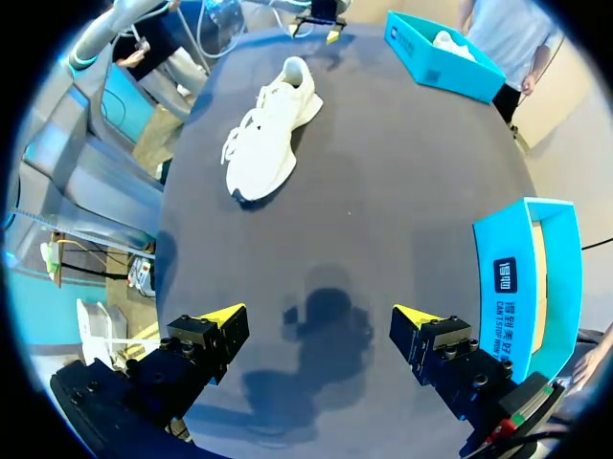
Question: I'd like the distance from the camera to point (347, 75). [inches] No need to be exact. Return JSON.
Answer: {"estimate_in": 16}

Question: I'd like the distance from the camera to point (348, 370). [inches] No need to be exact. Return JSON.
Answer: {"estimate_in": 11}

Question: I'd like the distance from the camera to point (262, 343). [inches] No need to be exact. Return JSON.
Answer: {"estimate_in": 11}

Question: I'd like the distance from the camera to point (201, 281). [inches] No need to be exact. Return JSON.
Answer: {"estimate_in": 12}

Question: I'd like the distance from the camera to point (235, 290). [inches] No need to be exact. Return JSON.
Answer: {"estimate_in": 12}

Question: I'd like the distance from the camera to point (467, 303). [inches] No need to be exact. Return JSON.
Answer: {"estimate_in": 11}

